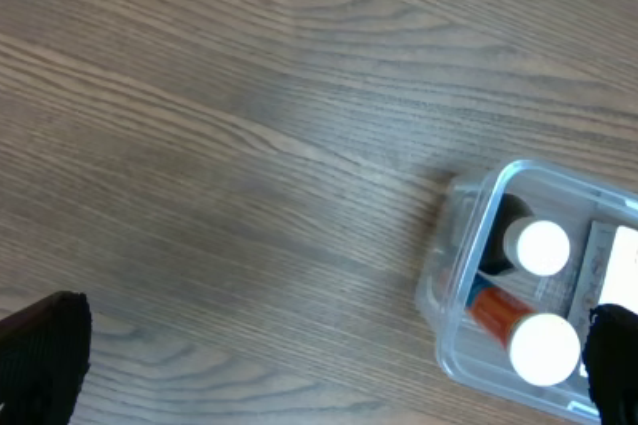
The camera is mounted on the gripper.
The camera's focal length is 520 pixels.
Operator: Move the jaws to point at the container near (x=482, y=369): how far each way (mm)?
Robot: You'd go 94 millimetres to the right and 206 millimetres down.
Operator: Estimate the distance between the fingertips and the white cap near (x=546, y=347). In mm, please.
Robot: 195 millimetres in a straight line.
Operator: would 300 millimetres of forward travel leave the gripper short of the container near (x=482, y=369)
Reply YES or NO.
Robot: NO.
